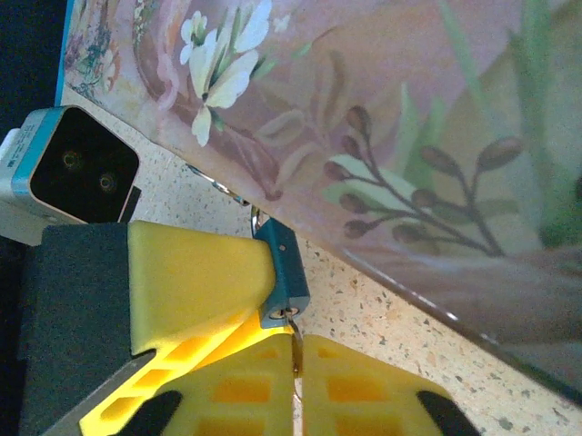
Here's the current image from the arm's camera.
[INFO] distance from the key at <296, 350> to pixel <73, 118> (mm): 128
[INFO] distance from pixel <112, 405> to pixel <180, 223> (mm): 176
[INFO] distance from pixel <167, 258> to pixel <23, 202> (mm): 84
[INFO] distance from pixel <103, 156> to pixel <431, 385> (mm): 151
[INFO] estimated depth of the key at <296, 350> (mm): 83
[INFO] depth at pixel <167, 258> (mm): 87
